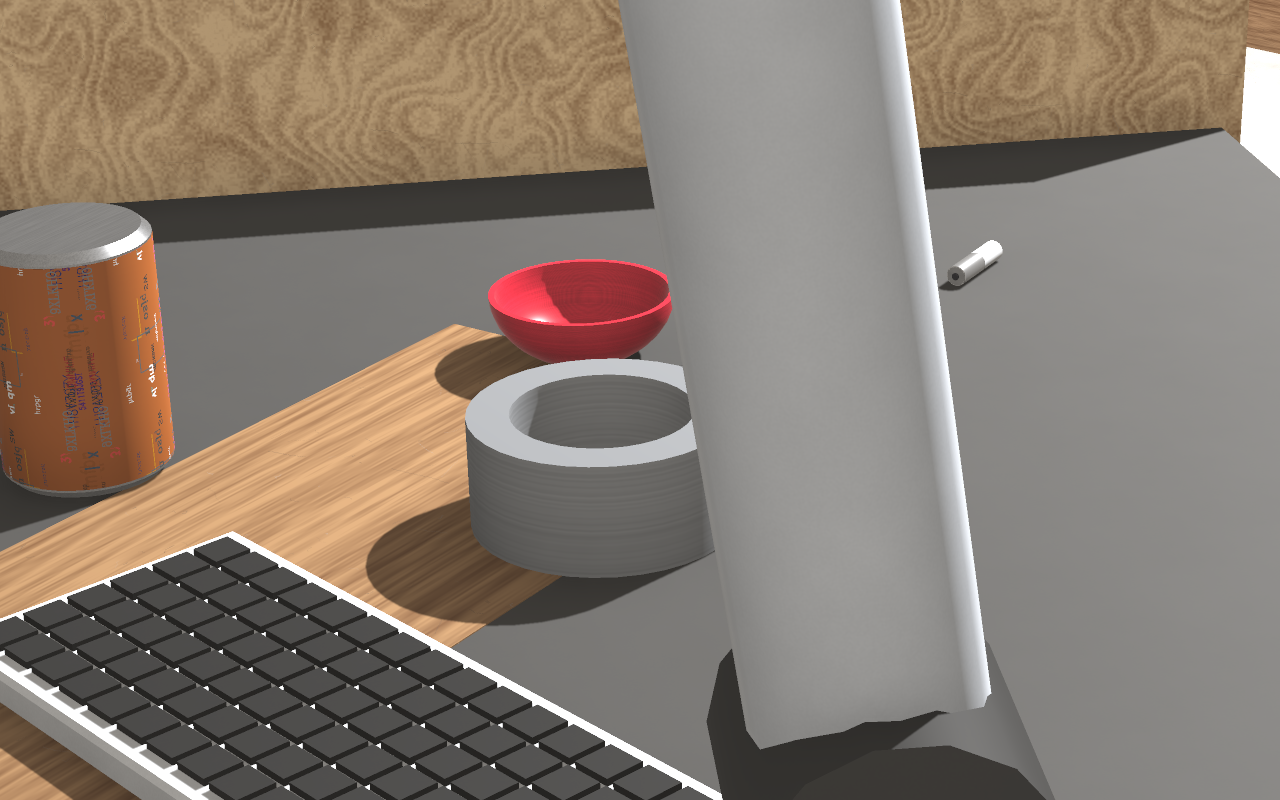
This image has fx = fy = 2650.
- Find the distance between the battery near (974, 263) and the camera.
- 52.8 inches
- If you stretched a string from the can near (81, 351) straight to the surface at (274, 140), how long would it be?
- 16.2 inches
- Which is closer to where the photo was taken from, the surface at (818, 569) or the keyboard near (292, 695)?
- The surface at (818, 569)
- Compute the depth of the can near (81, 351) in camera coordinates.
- 43.3 inches
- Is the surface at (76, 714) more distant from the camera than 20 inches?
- Yep
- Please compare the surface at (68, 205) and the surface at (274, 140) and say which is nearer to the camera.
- The surface at (68, 205)
